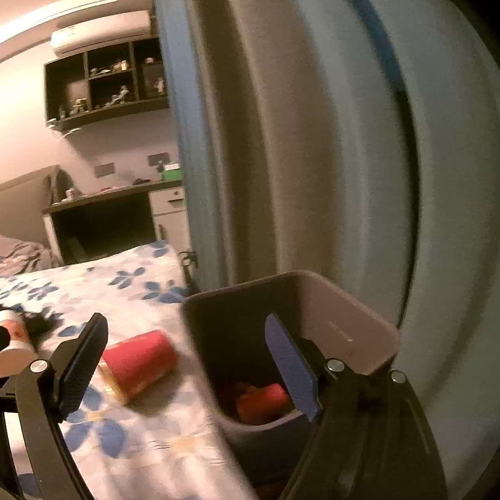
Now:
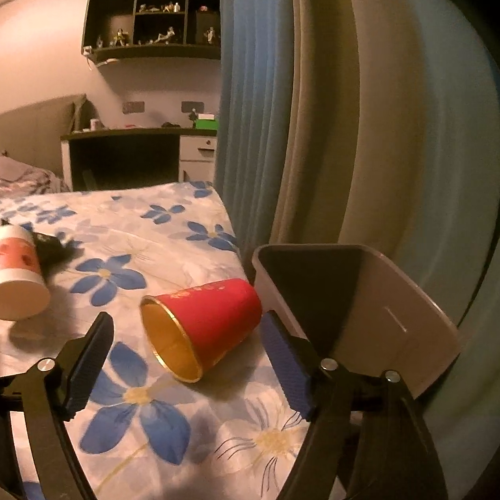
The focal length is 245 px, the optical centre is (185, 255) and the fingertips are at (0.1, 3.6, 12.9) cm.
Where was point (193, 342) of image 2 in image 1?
[117, 379]
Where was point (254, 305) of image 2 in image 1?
[161, 349]
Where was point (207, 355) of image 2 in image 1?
[126, 385]
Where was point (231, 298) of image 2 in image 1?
[146, 346]
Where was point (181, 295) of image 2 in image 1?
[112, 348]
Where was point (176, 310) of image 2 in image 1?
[104, 358]
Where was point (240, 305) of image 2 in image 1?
[151, 350]
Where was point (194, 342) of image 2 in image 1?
[118, 380]
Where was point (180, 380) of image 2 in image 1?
[122, 405]
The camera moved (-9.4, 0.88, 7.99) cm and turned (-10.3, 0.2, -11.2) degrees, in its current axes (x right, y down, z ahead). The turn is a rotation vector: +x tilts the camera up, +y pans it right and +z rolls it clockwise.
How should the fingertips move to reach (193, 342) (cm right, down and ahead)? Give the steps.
In image 1: (117, 379)
Lens distortion: too large to triangulate
Depth by eye ≈ 14.8 cm
Right of the camera ≈ 0.5 cm
Down from the camera ≈ 5.5 cm
From the fingertips = (right, down, depth) - fingertips = (0.5, 5.5, 14.8) - (0.1, 3.6, 12.9) = (0.4, 1.9, 1.9) cm
Between the fingers? no
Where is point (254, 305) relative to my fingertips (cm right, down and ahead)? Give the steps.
In image 1: (161, 349)
Lens distortion: small
With the camera's turn undone = (161, 349) rotated by (10.3, -0.2, 11.2) degrees = (149, 295)
Shift in x = 149 - 254 = -105 px
Pixels from centre = 149 - 185 = -36 px
Depth = (focal length * move right - pixels from centre * move ahead) / shift = (245 * (-9.4) - (-36) * 7.99) / (-105) = (-2303 - (-287.64)) / (-105) = -2015.36 / (-105) = 19.2 cm
Right of the camera ≈ 5.6 cm
Down from the camera ≈ 4.0 cm
From the fingertips = (right, down, depth) - fingertips = (5.6, 4.0, 19.2) - (0.1, 3.6, 12.9) = (5.5, 0.4, 6.3) cm
Between the fingers? no
